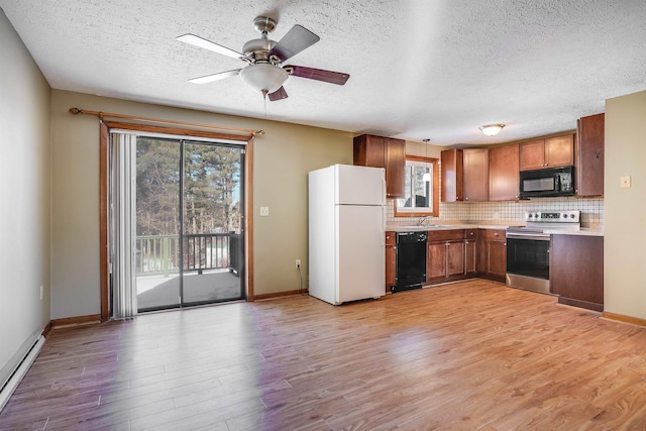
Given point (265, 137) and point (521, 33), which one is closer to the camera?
point (521, 33)

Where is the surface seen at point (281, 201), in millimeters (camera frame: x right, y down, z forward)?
(-570, -192, 4566)

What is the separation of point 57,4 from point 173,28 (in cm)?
63

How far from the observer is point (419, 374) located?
92.8 inches

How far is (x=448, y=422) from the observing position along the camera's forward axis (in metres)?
1.82

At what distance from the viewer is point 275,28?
2236mm

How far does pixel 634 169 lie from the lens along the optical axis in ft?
11.2

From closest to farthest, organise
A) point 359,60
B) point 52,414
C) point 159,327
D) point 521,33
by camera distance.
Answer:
point 52,414 < point 521,33 < point 359,60 < point 159,327

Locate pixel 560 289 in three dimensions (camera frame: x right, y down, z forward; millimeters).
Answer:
(2959, 917, 4180)

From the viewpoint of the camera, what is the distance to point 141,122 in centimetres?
372

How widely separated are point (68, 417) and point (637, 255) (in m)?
4.88

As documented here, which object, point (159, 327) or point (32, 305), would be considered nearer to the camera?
point (32, 305)

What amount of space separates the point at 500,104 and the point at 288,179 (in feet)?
8.89

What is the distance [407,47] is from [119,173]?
3.10 meters

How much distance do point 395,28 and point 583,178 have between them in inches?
132

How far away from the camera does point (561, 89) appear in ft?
10.8

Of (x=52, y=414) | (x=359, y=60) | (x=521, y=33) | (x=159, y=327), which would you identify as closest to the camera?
(x=52, y=414)

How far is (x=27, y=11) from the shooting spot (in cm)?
206

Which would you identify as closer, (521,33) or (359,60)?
(521,33)

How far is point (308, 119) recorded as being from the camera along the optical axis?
445cm

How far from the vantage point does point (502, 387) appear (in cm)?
218

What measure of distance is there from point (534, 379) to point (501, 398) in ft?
1.39

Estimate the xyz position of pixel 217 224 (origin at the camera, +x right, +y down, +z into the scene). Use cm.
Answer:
(-146, 13, 464)
